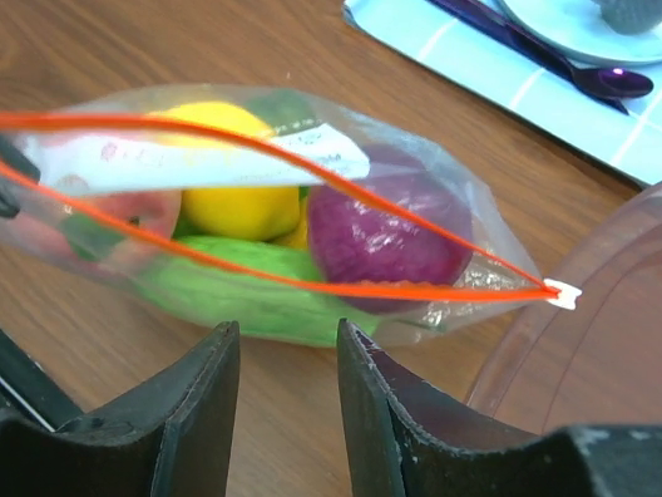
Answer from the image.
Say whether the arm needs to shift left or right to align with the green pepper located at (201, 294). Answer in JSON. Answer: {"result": "left"}
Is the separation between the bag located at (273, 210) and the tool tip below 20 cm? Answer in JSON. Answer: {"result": true}
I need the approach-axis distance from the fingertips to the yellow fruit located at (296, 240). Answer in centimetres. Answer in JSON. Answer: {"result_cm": 8.2}
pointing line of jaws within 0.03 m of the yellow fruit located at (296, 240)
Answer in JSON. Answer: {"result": false}
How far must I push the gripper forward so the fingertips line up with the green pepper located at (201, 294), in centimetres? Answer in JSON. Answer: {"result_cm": 4.8}
